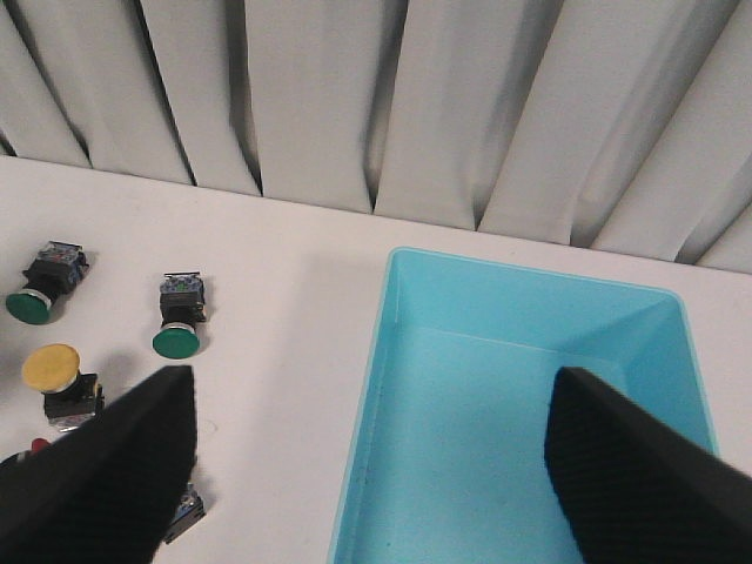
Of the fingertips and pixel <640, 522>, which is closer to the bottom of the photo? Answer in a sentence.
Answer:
Pixel <640, 522> is nearer the bottom of the photo than the fingertips.
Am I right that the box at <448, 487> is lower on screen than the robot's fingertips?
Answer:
Yes.
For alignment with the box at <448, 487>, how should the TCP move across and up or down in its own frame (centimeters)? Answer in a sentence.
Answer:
Before approaching the box at <448, 487>, the arm must first move 5.7 cm to the right and 24.9 cm down.
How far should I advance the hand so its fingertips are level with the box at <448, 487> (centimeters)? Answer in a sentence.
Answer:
The axial distance from the jaws to the box at <448, 487> is 26.7 cm.
